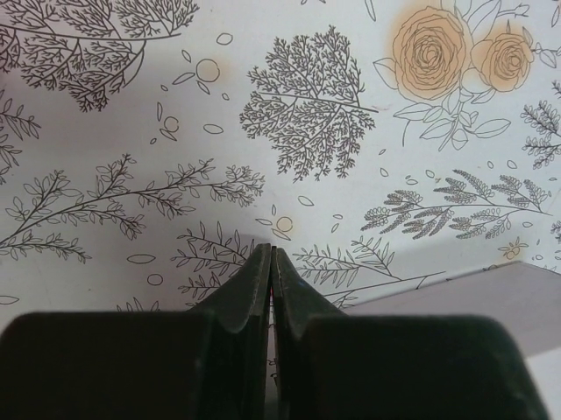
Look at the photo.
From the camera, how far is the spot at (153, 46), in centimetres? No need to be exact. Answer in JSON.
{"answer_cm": 13}
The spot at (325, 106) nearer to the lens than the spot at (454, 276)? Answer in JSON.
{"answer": true}
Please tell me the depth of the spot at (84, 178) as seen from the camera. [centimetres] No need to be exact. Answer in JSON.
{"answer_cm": 14}
